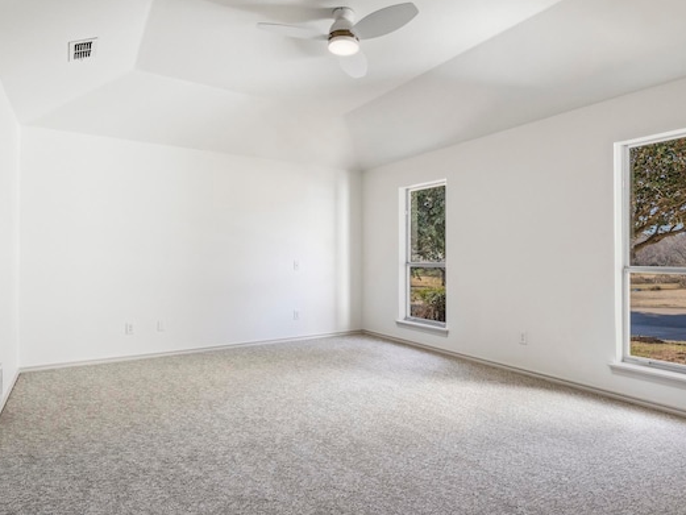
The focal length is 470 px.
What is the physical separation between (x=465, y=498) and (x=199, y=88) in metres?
4.16

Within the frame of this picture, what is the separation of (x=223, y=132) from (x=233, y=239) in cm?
131

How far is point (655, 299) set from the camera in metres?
3.64

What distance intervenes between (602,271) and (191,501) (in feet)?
11.4

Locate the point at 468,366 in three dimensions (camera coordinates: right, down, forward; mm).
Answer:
(1302, 1134, 4837)

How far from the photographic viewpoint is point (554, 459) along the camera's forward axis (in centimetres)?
262

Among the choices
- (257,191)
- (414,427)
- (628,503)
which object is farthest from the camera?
(257,191)

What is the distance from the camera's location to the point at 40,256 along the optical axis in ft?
15.8

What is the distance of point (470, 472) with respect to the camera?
2473 millimetres

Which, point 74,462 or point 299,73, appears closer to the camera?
point 74,462

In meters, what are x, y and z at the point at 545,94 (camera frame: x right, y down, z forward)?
(1.76, -1.42, 3.99)

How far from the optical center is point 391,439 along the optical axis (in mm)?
2946

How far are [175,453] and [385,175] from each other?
4678 millimetres

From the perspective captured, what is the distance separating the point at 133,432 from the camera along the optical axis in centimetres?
308

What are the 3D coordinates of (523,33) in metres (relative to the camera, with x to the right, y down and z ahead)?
(1.32, -1.64, 3.35)

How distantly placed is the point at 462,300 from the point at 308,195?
8.54 feet

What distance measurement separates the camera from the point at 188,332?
5643mm

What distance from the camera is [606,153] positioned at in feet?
12.5

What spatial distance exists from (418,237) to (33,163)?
4390 mm

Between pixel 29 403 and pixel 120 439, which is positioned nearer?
pixel 120 439

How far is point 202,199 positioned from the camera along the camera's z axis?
5.74m

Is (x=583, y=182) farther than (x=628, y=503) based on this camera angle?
Yes

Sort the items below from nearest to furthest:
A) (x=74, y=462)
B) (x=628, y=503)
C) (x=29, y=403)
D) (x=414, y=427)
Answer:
(x=628, y=503)
(x=74, y=462)
(x=414, y=427)
(x=29, y=403)
